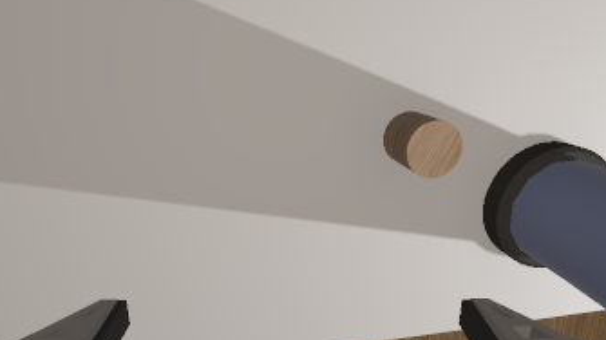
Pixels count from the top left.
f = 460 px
- sideways and up-down fingertip shift to the cylinder: Right 7.7 cm, up 0.8 cm
- fingers to the cylinder forward along the gripper's pointing direction: 16.5 cm
